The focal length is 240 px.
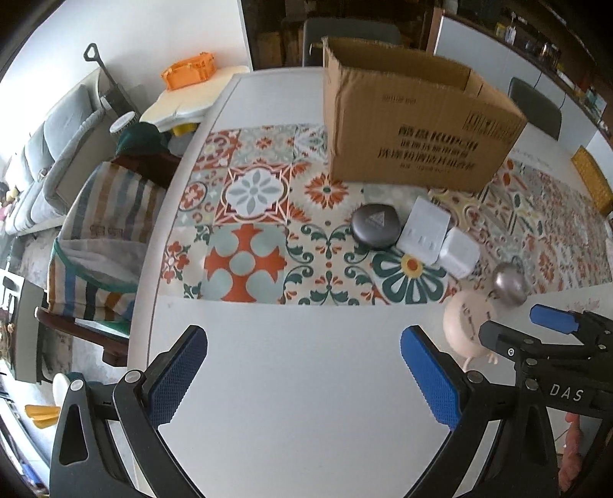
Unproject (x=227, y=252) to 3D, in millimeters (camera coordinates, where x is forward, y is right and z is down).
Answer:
(252, -85, -9)

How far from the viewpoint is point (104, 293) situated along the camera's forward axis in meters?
0.239

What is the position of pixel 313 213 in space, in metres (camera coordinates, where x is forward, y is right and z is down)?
(0.268, 0.011, -0.054)

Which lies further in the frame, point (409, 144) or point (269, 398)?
point (409, 144)

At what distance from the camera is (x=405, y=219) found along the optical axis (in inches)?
10.24

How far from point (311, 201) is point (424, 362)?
22.7 cm

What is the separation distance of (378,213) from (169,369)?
0.223m

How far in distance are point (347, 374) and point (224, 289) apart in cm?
14.9

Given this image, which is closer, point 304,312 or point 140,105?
point 304,312

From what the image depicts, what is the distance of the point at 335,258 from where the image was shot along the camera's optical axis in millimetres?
244

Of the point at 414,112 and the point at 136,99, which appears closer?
the point at 414,112

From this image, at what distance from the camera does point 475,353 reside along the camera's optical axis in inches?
6.42

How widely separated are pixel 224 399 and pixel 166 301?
0.410ft

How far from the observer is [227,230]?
0.865ft

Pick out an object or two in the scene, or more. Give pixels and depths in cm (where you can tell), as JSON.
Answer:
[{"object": "yellow woven basket", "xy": [592, 180]}, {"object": "dark grey round case", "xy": [374, 226], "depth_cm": 22.7}, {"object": "silver oval case", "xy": [508, 282]}, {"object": "white power strip", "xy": [423, 229], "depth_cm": 23.5}, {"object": "sofa", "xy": [46, 161]}, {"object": "white charger cube", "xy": [460, 253], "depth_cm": 21.0}]

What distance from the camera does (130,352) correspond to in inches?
7.91

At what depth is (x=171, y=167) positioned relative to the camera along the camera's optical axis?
1.168 feet

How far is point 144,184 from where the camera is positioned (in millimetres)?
329
